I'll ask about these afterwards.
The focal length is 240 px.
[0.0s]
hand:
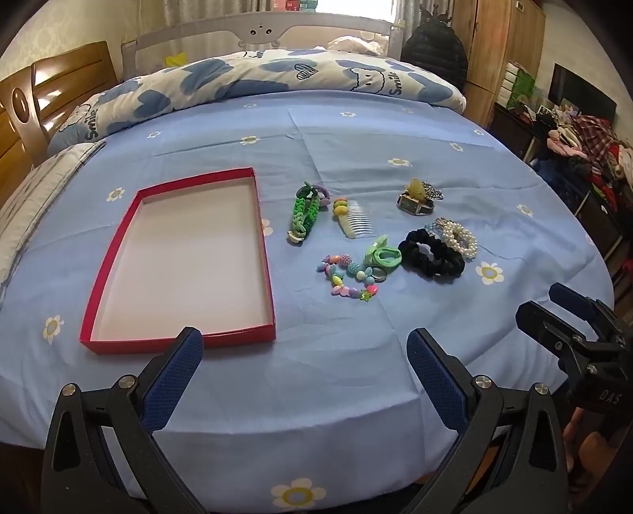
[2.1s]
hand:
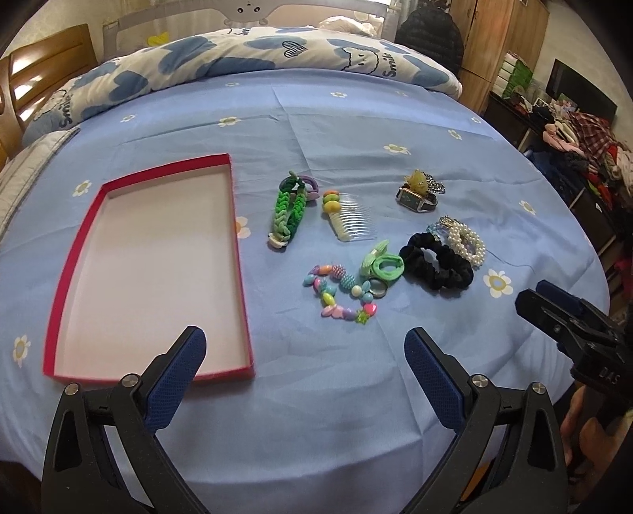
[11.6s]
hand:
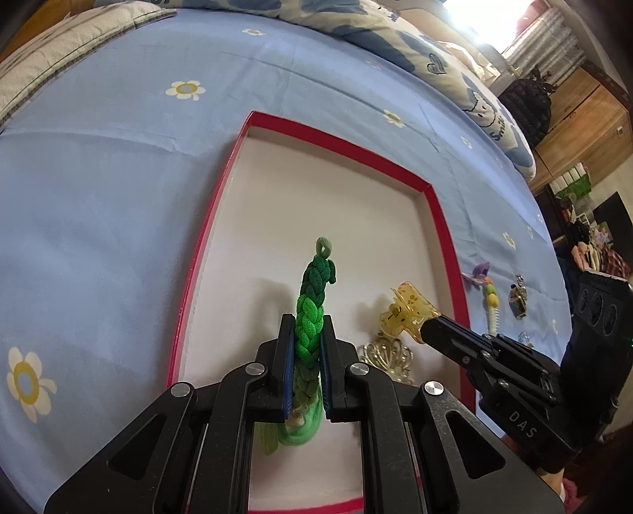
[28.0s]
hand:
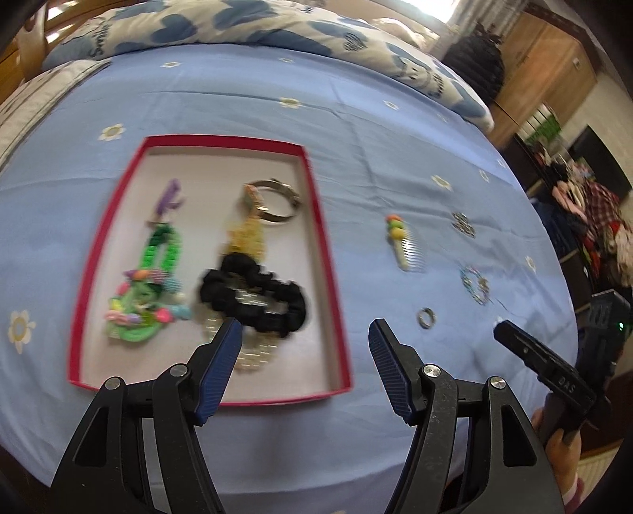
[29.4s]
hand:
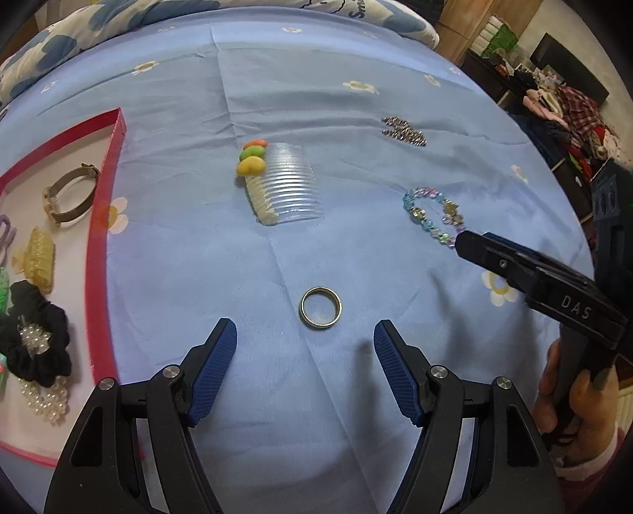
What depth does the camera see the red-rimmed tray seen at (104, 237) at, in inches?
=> Around 4.8 inches.
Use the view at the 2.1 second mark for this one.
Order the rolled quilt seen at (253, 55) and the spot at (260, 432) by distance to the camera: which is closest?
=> The spot at (260, 432).
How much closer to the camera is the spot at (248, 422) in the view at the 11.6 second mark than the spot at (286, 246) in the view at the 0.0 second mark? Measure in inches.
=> 9.3 inches.
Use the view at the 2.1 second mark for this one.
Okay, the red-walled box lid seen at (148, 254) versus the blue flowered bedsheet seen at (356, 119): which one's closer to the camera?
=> The red-walled box lid.
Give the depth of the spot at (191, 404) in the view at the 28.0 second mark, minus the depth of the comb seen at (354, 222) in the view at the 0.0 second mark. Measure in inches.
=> -10.2 inches.
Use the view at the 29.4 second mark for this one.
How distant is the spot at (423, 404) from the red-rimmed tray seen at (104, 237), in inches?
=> Around 7.6 inches.
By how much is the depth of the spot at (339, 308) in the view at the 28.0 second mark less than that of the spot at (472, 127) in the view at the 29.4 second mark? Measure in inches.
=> 5.2 inches.
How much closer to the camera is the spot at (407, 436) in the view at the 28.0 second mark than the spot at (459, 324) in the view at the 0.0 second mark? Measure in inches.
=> 2.0 inches.
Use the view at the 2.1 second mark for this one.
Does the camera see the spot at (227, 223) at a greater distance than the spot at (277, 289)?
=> Yes.
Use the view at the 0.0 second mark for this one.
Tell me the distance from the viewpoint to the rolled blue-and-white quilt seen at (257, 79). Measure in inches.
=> Around 28.0 inches.
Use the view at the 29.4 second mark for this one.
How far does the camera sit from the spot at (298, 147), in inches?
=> Around 7.7 inches.
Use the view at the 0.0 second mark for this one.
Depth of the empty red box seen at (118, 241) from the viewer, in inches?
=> Around 10.8 inches.
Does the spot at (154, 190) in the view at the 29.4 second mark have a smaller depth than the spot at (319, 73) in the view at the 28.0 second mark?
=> Yes.
